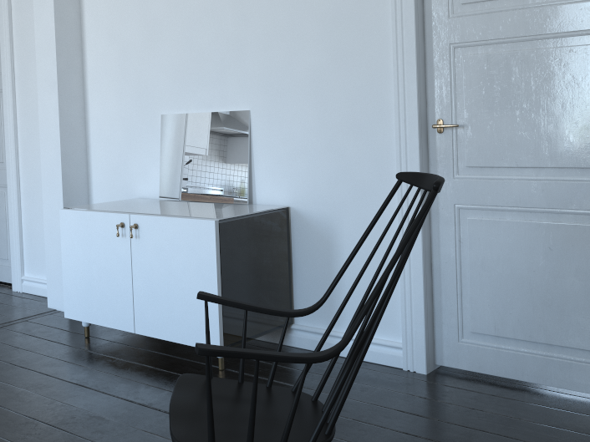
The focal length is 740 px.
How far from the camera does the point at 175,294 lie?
361 centimetres

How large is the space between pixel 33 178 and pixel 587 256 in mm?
3797

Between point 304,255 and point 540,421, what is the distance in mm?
1407

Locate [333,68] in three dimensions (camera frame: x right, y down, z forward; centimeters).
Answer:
(19, -74, 355)

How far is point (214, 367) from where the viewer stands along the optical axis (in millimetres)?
3643

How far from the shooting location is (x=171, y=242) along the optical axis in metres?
3.59

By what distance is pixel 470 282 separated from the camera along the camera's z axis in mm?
3319

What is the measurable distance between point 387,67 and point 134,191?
1.95 metres

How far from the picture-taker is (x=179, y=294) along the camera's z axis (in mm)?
3596

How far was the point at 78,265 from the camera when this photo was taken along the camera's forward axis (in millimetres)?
4074

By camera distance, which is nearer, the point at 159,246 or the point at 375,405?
the point at 375,405

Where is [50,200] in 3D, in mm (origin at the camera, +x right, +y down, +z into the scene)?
(-1584, -137, 4786)

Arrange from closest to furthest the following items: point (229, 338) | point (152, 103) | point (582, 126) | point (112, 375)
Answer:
point (582, 126) < point (112, 375) < point (152, 103) < point (229, 338)

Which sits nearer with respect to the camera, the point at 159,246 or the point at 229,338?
the point at 159,246

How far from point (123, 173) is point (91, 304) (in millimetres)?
947

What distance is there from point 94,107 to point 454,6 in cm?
254

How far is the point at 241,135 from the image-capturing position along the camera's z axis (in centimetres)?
395

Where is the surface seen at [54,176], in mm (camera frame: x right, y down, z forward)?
(-1544, -286, 4730)

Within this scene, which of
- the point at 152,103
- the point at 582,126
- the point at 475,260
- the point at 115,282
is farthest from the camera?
the point at 152,103

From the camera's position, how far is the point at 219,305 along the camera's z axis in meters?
3.45

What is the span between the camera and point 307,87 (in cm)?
366

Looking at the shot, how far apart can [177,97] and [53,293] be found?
162 cm

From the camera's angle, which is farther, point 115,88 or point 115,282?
point 115,88
